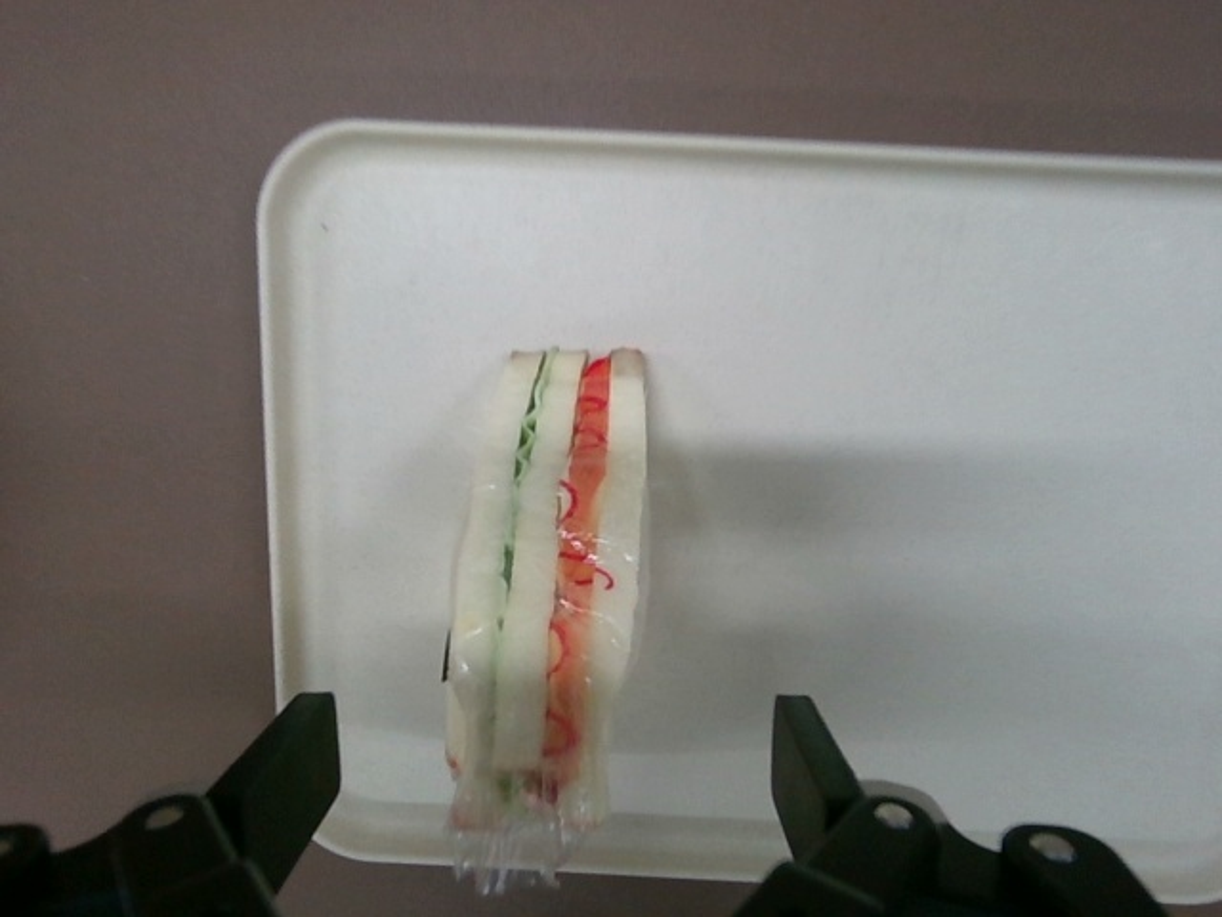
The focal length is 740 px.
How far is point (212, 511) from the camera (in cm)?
27.3
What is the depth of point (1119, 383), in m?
0.254
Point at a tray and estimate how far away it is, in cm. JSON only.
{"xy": [936, 440], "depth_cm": 25.9}
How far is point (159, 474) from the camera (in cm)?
27.1
